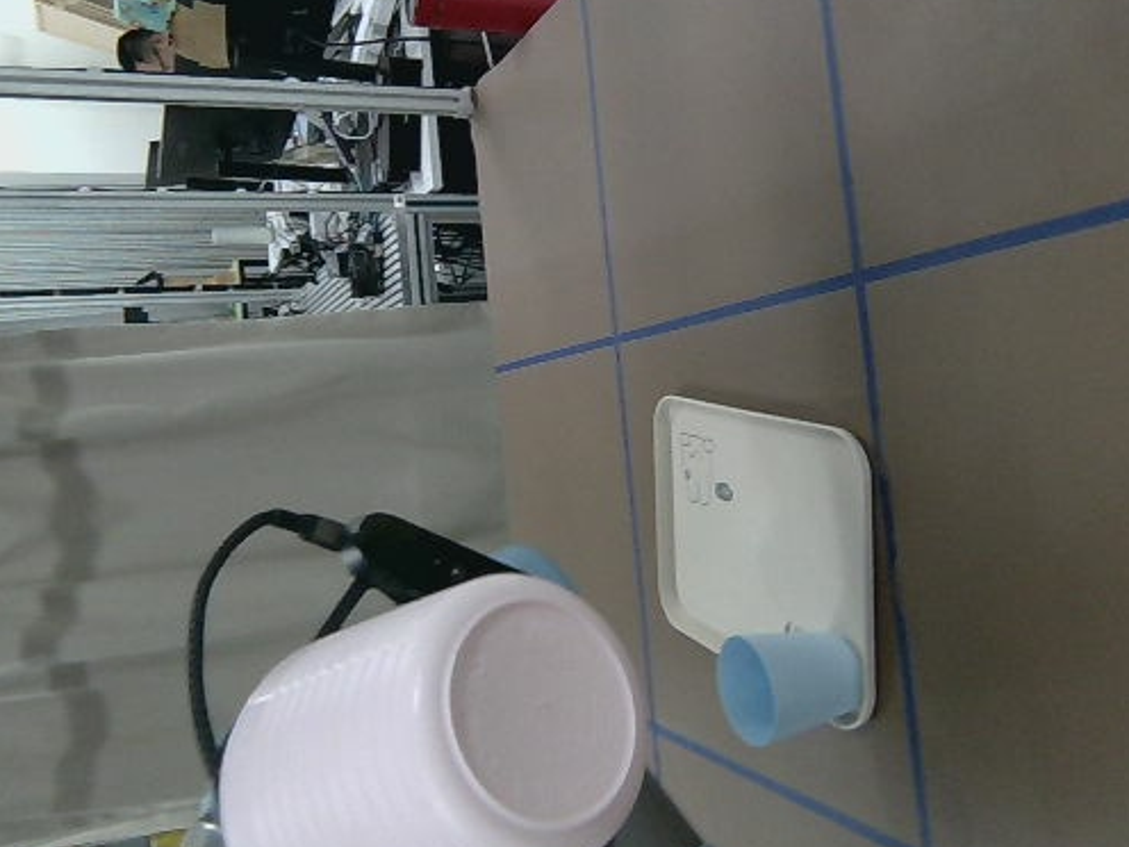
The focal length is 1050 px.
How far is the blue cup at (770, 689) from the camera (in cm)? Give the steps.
True size ≈ 10.0 cm
Edge pixels: (720, 689), (861, 689)
Apparent size = 861 − 720 = 141 px
Distance = focal length × true size / apparent size = 1050 × 10.0 / 141 = 74.5 cm
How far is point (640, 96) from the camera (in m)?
1.039
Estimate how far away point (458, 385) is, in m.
2.069
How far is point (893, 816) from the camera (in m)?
0.738
